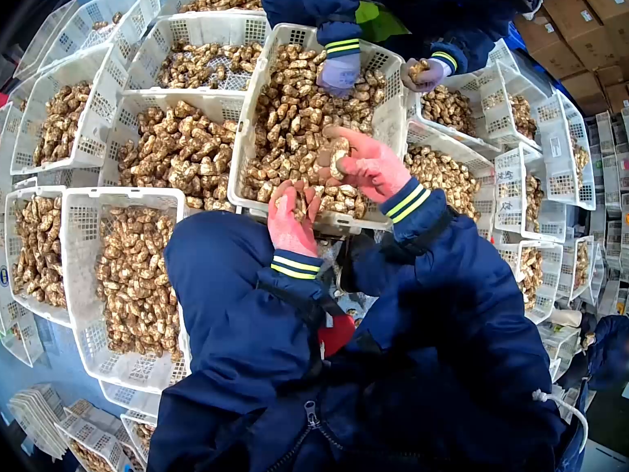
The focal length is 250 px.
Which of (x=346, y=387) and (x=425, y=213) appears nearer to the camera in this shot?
(x=346, y=387)

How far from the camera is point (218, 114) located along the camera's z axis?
66.4cm

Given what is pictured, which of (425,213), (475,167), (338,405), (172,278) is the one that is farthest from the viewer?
(475,167)

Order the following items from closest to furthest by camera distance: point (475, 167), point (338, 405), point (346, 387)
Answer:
1. point (338, 405)
2. point (346, 387)
3. point (475, 167)

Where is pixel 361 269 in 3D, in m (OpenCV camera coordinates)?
(0.127, 0.091, 0.661)

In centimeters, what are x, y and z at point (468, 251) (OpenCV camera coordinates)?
(20.1, 2.0, 28.3)

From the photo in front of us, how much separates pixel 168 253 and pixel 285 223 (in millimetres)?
182

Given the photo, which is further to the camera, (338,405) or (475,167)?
(475,167)

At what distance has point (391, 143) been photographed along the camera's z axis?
0.563 m

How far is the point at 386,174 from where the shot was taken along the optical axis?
302 millimetres

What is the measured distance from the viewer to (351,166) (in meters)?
0.319

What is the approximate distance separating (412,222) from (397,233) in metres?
0.038

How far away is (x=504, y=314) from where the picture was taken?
0.804ft

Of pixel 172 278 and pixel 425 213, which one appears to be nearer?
pixel 425 213

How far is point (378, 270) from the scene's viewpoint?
0.594 meters

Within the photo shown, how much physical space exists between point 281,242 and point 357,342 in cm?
25.4

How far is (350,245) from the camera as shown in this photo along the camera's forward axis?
2.627 ft

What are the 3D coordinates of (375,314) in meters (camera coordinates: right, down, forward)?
(0.129, 0.169, 0.506)

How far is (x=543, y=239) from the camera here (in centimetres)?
65.3

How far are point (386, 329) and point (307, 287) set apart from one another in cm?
22.4

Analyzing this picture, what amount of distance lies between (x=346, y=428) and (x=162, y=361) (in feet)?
1.885

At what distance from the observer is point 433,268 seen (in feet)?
1.034

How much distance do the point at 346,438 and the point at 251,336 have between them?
0.162 m
